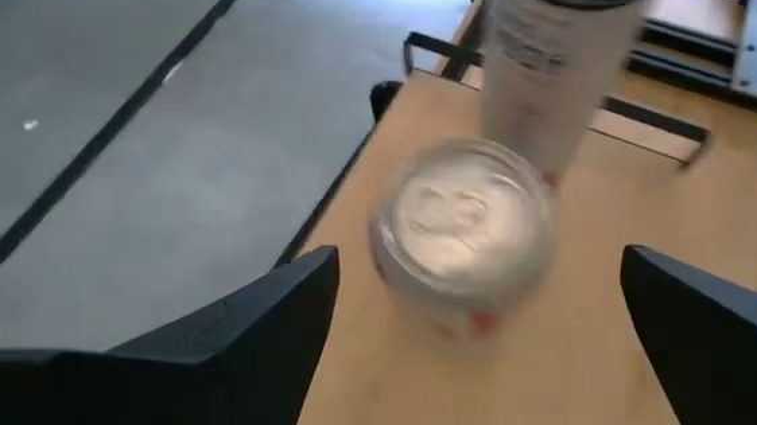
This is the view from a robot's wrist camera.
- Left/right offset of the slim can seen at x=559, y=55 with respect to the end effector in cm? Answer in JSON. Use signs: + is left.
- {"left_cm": -3.2}
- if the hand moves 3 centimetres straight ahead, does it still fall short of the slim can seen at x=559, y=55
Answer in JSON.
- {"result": true}
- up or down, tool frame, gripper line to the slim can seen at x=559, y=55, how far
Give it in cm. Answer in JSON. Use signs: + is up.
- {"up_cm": 4.7}
